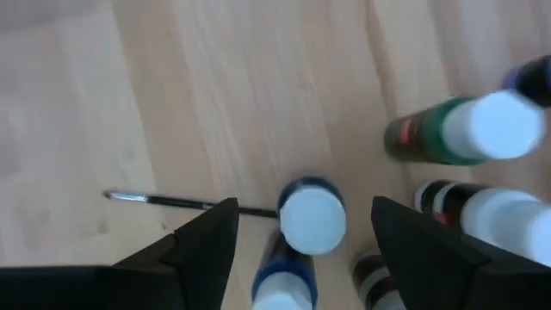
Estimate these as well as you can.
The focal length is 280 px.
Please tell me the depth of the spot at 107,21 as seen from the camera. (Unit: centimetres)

21.9 cm.

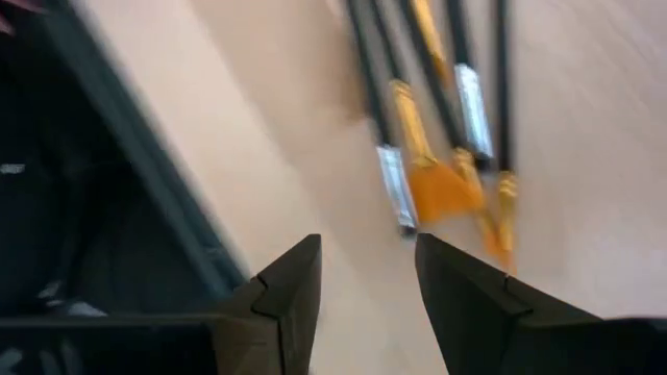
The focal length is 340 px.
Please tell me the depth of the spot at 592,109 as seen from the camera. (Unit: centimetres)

11.0 cm.

